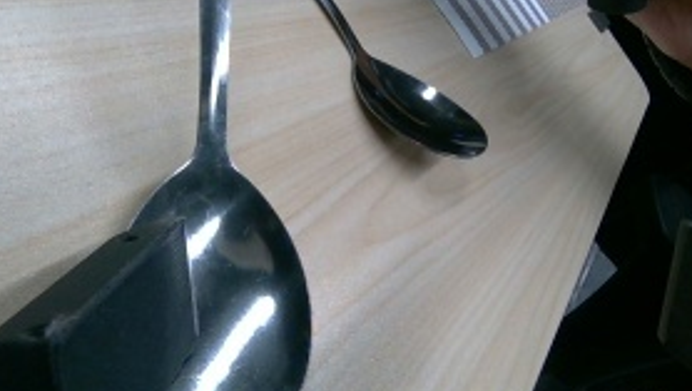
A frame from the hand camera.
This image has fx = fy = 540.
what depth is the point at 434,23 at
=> Depth: 23.7 centimetres.
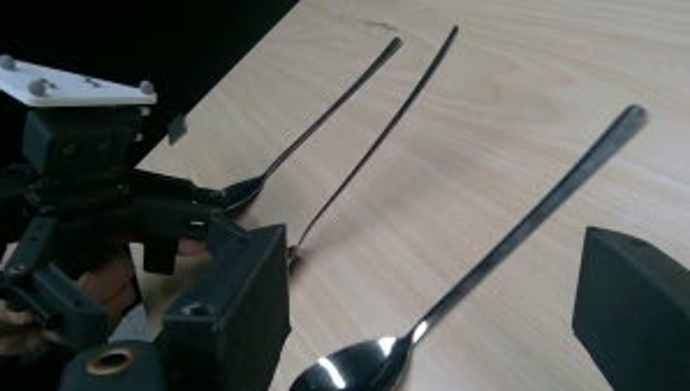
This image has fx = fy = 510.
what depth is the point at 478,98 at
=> Depth: 26.6 centimetres.
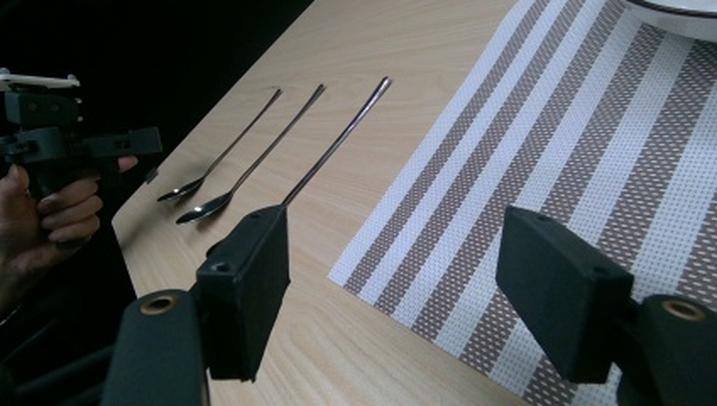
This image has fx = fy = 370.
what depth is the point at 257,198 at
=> Depth: 29.2 centimetres.
